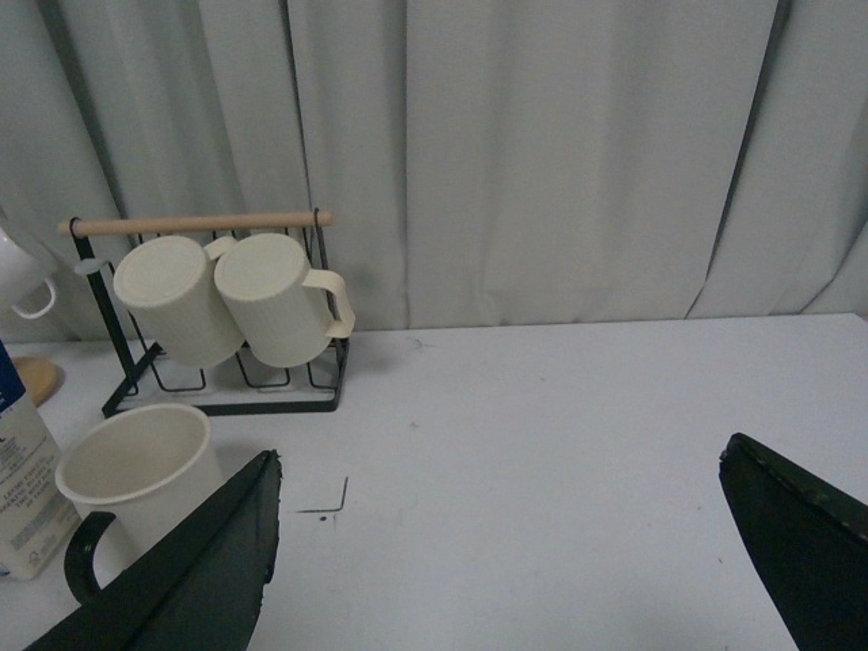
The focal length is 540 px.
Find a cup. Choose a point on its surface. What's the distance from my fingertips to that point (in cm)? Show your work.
Where the fingertips would meet: pixel (477, 453), depth ≈ 10.0 cm
Cup: pixel (273, 292), depth ≈ 42.4 cm
Forward = object depth - fingertip depth = 42.4 - 10.0 = 32.4 cm
Right of the fingertips ≈ -13.5 cm
Down from the fingertips ≈ -5.4 cm
Straight-line distance = sqrt(forward^2 + right^2 + down^2) = sqrt(32.4^2 + (-13.5)^2 + (-5.4)^2) = 35.5 cm
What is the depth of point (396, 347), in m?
0.623
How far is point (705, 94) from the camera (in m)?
0.484
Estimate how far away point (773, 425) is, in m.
0.493
